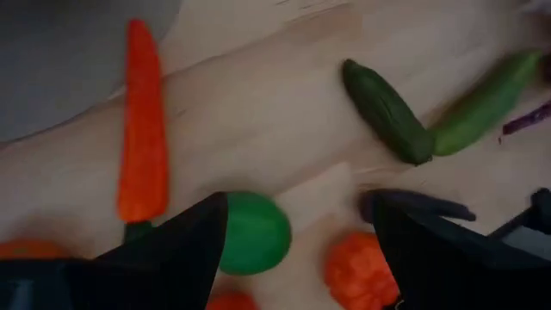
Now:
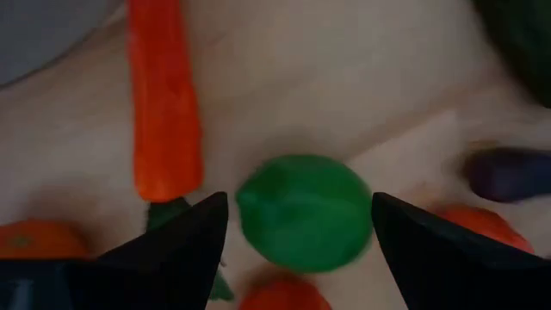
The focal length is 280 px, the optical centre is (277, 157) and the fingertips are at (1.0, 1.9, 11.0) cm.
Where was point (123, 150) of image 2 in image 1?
[107, 185]
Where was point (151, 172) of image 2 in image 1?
[131, 199]
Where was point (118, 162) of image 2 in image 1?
[102, 194]
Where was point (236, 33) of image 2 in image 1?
[196, 108]
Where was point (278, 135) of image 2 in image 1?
[224, 176]
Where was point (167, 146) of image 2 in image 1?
[144, 181]
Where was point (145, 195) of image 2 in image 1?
[124, 216]
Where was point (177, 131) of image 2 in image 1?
[152, 171]
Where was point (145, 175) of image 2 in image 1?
[127, 201]
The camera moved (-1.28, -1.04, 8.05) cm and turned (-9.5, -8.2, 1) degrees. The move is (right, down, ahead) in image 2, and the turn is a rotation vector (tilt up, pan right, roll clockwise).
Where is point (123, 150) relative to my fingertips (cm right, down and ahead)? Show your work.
Match in image 1: (107, 185)
Lens distortion: small
With the camera's turn undone = (107, 185) rotated by (9.5, 8.2, -1) degrees = (158, 140)
Shift in x = 158 − 123 = 35 px
Pixels from centre = 158 − 277 = -119 px
Depth = (focal length × move right − pixels from centre × move ahead) ÷ shift = (280 × (-1.28) − (-119) × 8.05) ÷ 35 = (-358.4 − (-957.95)) ÷ 35 = 599.55 ÷ 35 = 17.1 cm
Right of the camera = (x − centre x) × depth ÷ focal length = (123 − 277) × 17.1 ÷ 280 = -9.4 cm
Down from the camera = (y − centre y) × depth ÷ focal length = (150 − 157) × 17.1 ÷ 280 = -0.4 cm
From the fingertips = (right, down, depth) − fingertips = (-9.4, -0.4, 17.1) − (1.0, 1.9, 11.0) = (-10.4, -2.3, 6.1) cm
Would the fingertips close on that exact spot? no
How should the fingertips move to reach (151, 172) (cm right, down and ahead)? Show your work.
Match in image 1: (131, 199)
Lens distortion: small
With the camera's turn undone = (131, 199) rotated by (9.5, 8.2, -1) degrees = (180, 153)
Shift in x = 180 − 151 = 29 px
Pixels from centre = 180 − 277 = -97 px
Depth = (focal length × move right − pixels from centre × move ahead) ÷ shift = (280 × (-1.28) − (-97) × 8.05) ÷ 29 = (-358.4 − (-780.85)) ÷ 29 = 422.45 ÷ 29 = 14.6 cm
Right of the camera = (x − centre x) × depth ÷ focal length = (151 − 277) × 14.6 ÷ 280 = -6.6 cm
Down from the camera = (y − centre y) × depth ÷ focal length = (172 − 157) × 14.6 ÷ 280 = 0.8 cm
From the fingertips = (right, down, depth) − fingertips = (-6.6, 0.8, 14.6) − (1.0, 1.9, 11.0) = (-7.6, -1.1, 3.6) cm
Would the fingertips close on that exact spot? no
